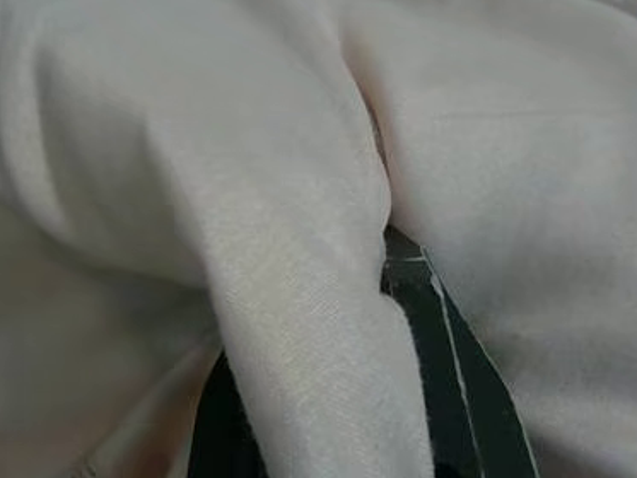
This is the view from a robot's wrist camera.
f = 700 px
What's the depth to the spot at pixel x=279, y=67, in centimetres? about 10 cm
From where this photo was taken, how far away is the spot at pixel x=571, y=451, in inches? about 3 in
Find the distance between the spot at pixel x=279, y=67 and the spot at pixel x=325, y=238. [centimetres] about 4 cm
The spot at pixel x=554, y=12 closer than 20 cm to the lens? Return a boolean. true
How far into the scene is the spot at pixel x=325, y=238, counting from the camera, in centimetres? about 7 cm
